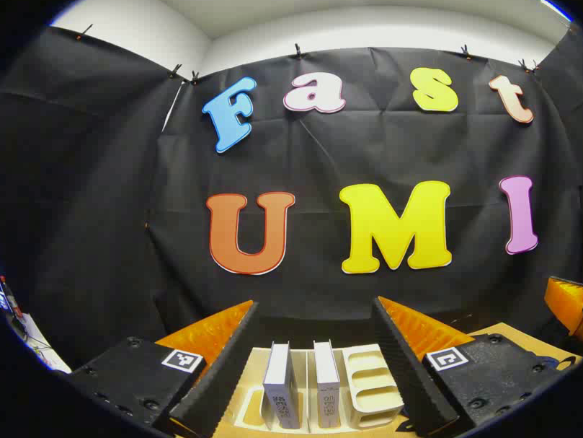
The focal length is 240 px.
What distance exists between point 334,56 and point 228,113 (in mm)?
491

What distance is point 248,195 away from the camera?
65.9cm

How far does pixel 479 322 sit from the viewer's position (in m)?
0.480

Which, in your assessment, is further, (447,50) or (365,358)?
(447,50)

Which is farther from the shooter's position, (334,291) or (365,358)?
(334,291)

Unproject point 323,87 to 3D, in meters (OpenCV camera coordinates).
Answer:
(0.097, -0.509, 0.659)

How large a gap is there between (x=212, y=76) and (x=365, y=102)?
705 mm

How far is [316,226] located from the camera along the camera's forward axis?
0.602 meters

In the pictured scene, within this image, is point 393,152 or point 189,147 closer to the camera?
point 393,152

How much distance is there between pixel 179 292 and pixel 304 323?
43.3 centimetres

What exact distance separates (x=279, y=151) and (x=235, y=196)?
20.1 cm

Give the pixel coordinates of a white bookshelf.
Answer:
(372, 382)

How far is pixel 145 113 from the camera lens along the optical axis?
694 mm

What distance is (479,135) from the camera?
0.498 meters

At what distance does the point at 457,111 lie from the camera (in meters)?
0.524

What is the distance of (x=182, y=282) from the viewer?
678mm

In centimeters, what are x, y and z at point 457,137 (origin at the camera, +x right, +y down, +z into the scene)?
(50.9, -28.3, 52.8)

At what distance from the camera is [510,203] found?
0.446 m
